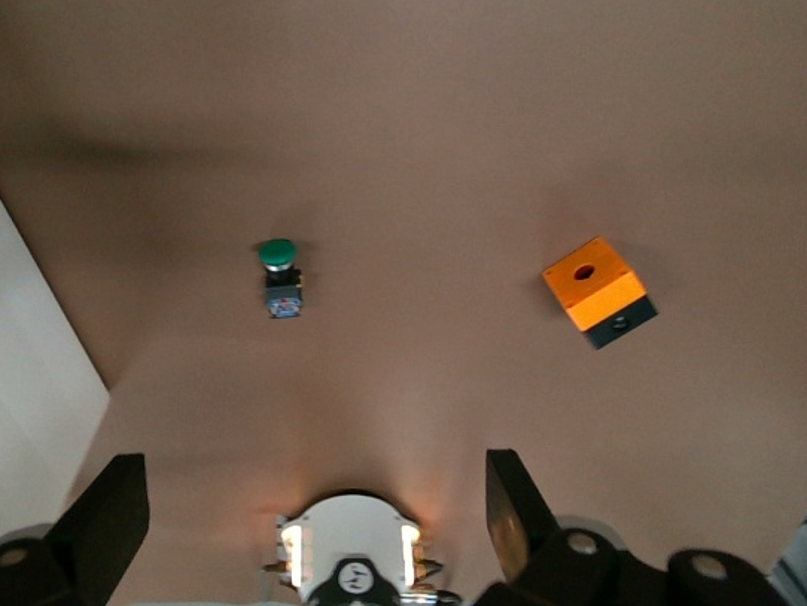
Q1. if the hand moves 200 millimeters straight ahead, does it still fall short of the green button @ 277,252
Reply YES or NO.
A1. YES

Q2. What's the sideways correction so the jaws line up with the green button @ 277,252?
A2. The lateral move that lines the hand up with the green button @ 277,252 is 6.2 centimeters left.

